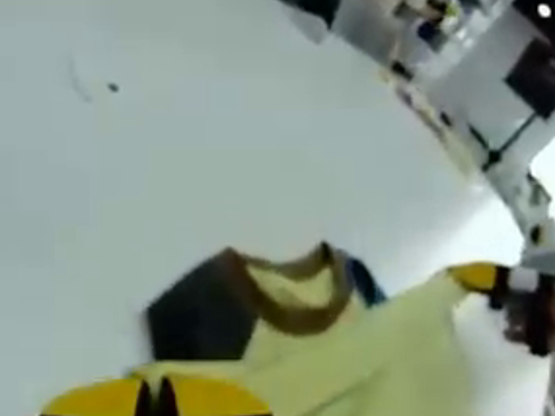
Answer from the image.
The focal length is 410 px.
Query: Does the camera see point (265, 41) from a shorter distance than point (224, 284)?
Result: Nope
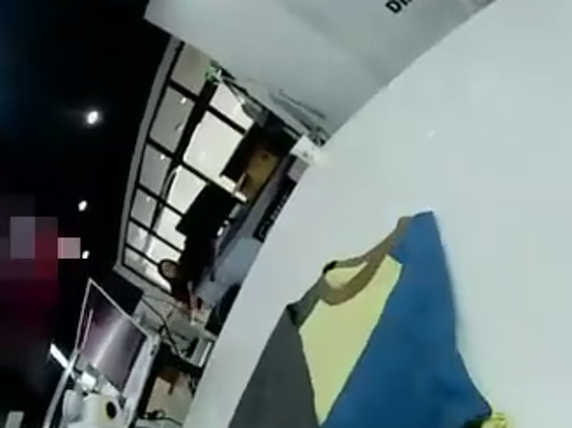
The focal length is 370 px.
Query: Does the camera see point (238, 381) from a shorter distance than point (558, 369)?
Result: Nope
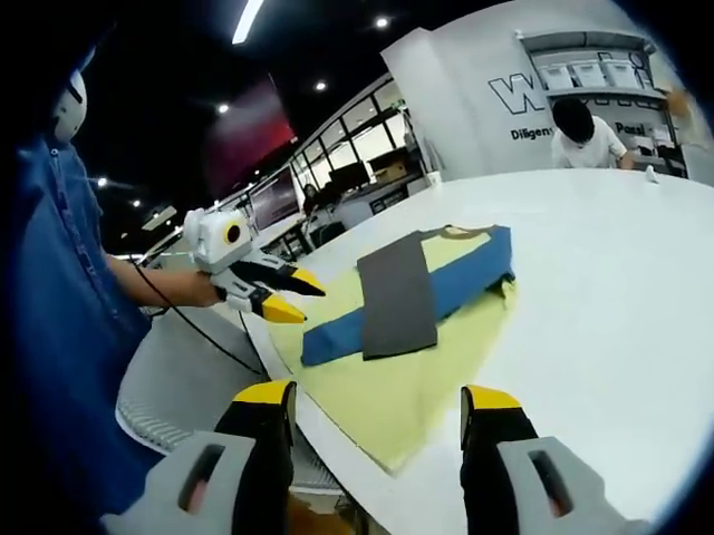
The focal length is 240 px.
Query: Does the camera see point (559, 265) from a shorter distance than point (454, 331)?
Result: Nope
